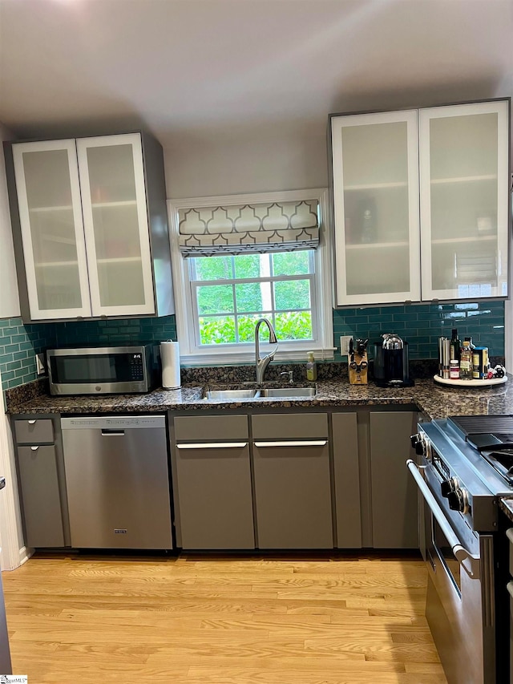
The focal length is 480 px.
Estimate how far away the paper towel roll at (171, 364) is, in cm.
296.5
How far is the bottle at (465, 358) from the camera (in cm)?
268.4
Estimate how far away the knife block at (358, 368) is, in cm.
287.3
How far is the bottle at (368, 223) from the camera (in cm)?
268.2
